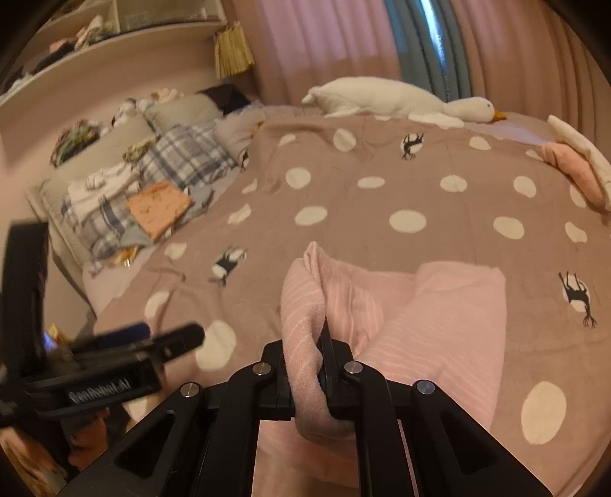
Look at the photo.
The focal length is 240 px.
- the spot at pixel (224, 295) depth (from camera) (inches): 13.7
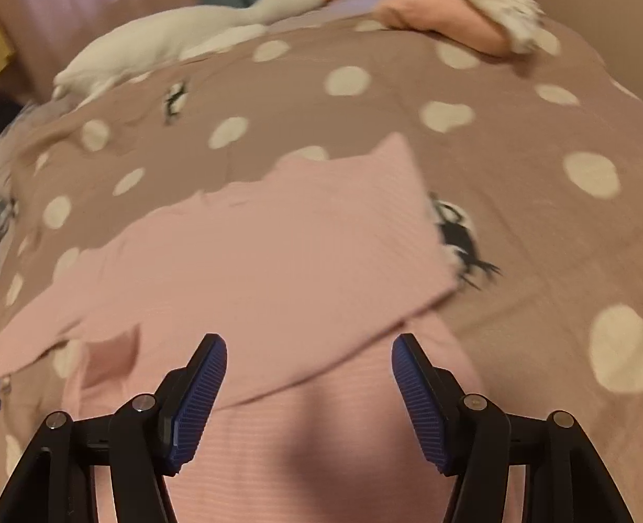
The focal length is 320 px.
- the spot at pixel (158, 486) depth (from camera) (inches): 1.9
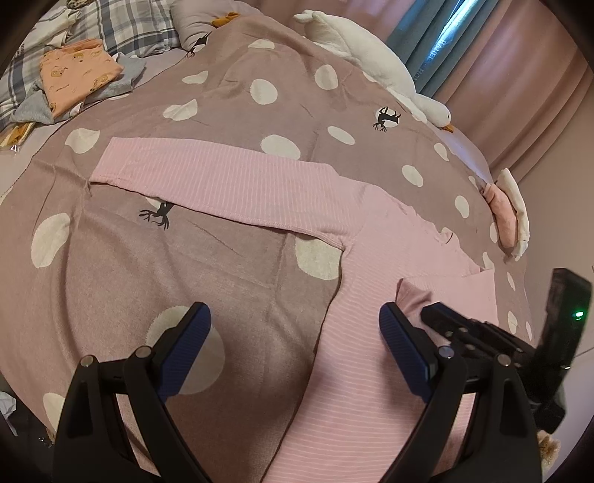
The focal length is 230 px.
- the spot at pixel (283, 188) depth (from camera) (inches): 11.3
